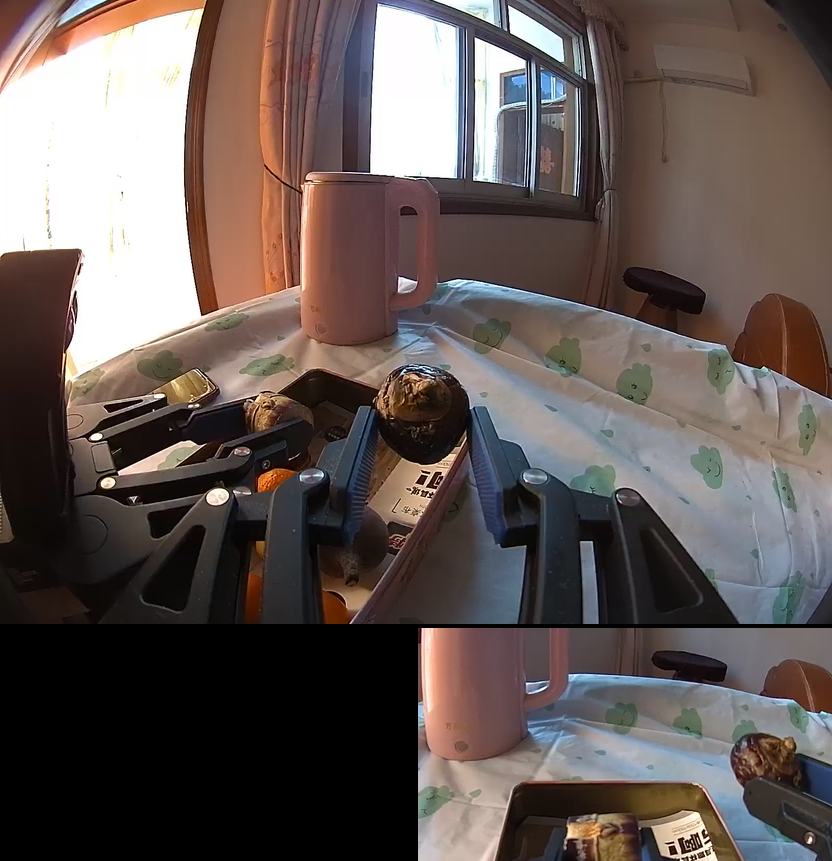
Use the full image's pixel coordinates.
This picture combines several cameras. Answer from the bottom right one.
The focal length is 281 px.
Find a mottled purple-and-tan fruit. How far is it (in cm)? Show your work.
Location: (602, 855)
Opposite edges: (566, 851), (640, 849)
Size in pixels = √((640 − 566)² + (851 − 849)²) = 74 px
Physical size ≈ 2.8 cm
Depth = focal length × physical size ÷ size in pixels = 281 × 2.8 ÷ 74 = 10.6 cm
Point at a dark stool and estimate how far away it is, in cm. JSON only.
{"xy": [689, 665], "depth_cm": 186.3}
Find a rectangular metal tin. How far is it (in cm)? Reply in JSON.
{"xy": [605, 793], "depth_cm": 21.8}
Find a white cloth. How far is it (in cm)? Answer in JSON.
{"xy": [656, 745], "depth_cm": 35.0}
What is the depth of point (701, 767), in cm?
31.1
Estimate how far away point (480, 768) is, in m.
0.29
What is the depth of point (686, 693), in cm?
40.1
